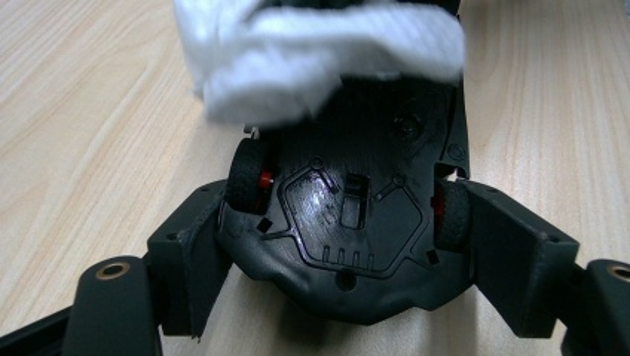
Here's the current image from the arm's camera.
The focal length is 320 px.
Operator: Please determine whether the black toy car at (349,223) is closer to the camera than point (180,51). (Y/N)
Robot: Y
Operator: How far from the camera would you say the white wipe at (312,51) is? Roughly is fine. Use a full sentence.
Robot: From where the picture was taken, the white wipe at (312,51) is about 65 mm away.
Operator: what is the distance from camera to point (269,337) minus the distance to point (409,61)
Roughly is fine. Use a full sentence.
Robot: Point (269,337) sits deeper in the scene than point (409,61), by 29 mm.
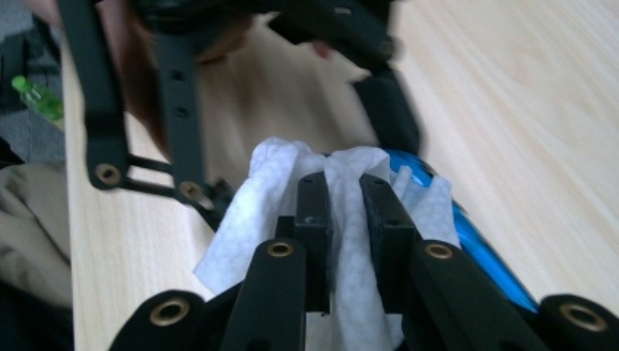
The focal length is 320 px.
Operator: Please determine whether the crumpled white wet wipe at (270,198) is closer to the camera than point (467,54). (Y/N)
Robot: Y
Operator: How far from the camera would you say point (457,180) is? Roughly is fine. Use a full sentence.
Robot: From where the picture was taken, point (457,180) is about 148 mm away.
Operator: what is the distance from camera to point (28,148) minus the distance to point (133,224)
Roughly is fine. Use a full sentence.
Robot: Point (28,148) sits deeper in the scene than point (133,224), by 676 mm.
